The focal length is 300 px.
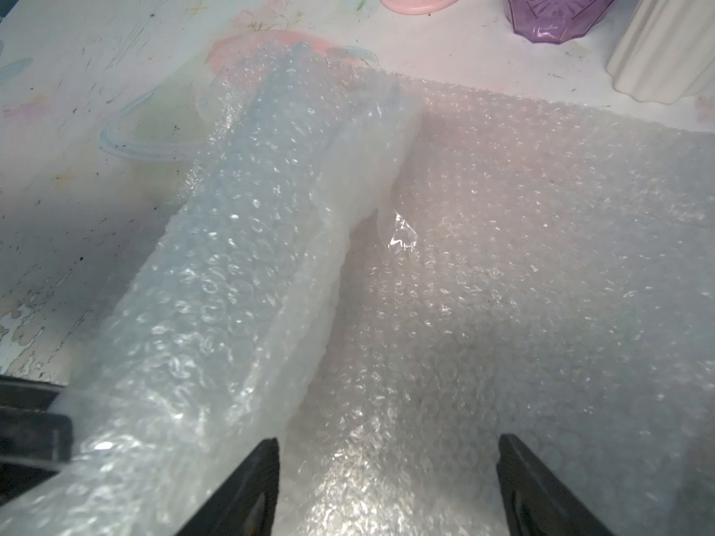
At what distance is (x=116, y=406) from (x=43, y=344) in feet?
0.68

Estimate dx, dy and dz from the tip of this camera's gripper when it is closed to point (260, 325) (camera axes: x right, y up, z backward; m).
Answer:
(-0.048, 0.031, -0.035)

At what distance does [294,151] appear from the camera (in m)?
0.15

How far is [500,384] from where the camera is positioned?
151mm

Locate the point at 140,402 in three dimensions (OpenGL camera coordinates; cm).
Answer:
(-7.4, -4.3, -10.9)

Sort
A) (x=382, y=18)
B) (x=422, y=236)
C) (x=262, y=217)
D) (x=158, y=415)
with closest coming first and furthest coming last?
1. (x=158, y=415)
2. (x=262, y=217)
3. (x=422, y=236)
4. (x=382, y=18)

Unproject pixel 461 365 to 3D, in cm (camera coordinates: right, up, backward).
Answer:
(5.7, -5.0, -15.9)

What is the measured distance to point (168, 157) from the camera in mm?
286

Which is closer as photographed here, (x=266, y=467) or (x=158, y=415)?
(x=266, y=467)

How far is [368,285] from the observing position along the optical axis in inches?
7.44

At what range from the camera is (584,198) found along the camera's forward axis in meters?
0.17

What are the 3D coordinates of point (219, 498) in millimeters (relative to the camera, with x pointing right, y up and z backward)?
(-32, -50, -71)

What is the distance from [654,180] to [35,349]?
17.28 inches

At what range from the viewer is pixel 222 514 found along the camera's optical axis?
66mm

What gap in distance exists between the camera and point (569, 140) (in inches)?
7.53

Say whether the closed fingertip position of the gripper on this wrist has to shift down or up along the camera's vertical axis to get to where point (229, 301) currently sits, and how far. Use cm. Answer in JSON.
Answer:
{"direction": "up", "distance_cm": 4.0}

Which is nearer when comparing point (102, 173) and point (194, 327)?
point (194, 327)

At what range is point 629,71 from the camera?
0.18 meters

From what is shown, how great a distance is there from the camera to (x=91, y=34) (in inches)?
15.81

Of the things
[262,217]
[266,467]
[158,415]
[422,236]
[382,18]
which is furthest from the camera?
[382,18]

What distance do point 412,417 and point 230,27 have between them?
39.2cm

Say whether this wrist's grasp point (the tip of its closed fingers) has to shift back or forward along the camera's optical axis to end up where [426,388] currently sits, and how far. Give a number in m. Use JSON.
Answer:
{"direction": "forward", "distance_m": 0.066}

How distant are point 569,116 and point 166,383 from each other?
10.49 inches

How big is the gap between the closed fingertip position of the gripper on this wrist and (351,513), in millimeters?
83

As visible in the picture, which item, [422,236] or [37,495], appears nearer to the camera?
[37,495]

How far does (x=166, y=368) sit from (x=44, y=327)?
0.22m

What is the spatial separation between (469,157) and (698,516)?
0.20m
